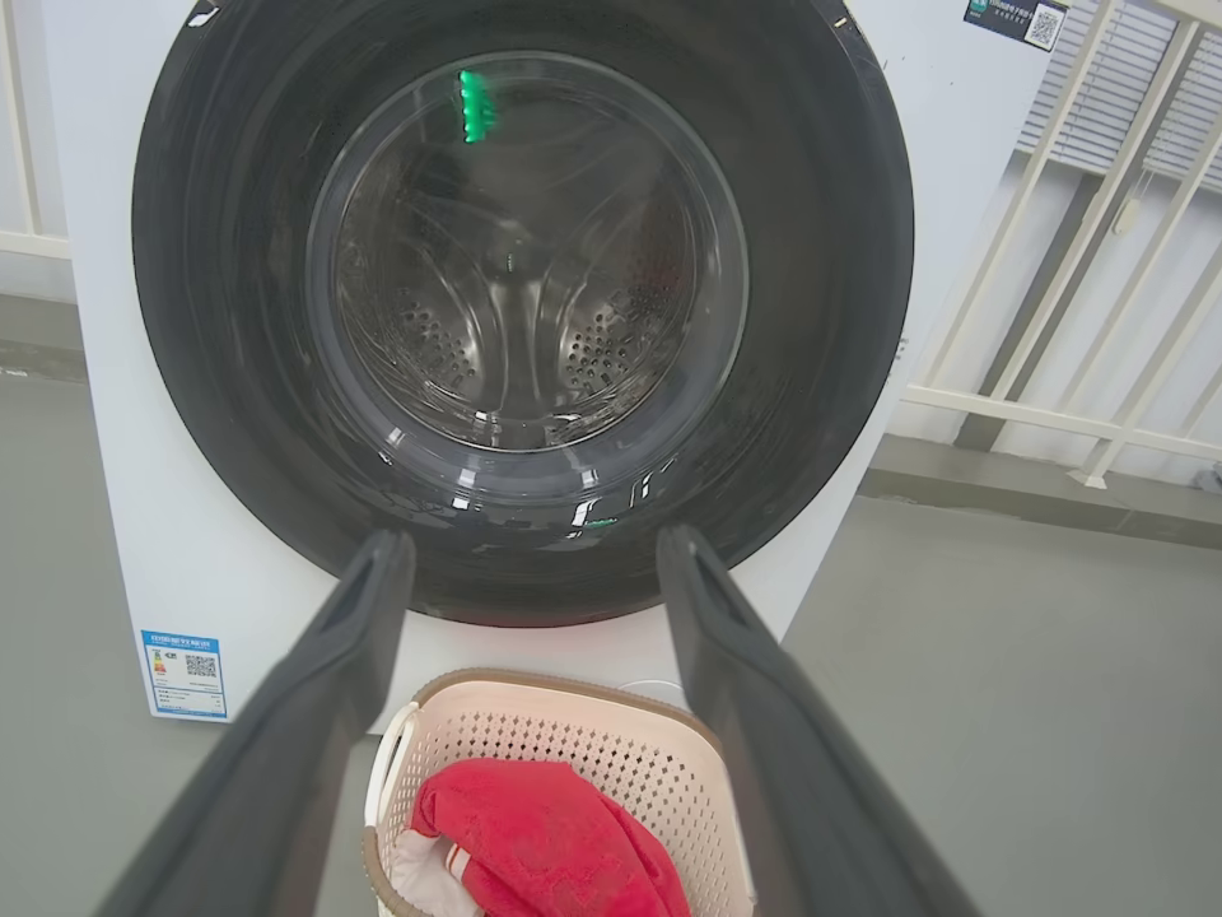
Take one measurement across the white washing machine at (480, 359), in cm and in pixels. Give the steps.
True size ≈ 55.6 cm
Edge pixels: (88, 359), (903, 359)
Size in the image = 903 - 88 = 815 px
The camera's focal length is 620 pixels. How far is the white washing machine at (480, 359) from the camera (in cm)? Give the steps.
Distance from the camera = focal length × true size / size in the image = 620 × 55.6 / 815 = 42.3 cm
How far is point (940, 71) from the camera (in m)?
0.374
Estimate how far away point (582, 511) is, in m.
0.485
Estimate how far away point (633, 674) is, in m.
0.576
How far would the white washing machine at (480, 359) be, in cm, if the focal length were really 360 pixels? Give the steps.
Distance from the camera = focal length × true size / size in the image = 360 × 55.6 / 815 = 24.6 cm
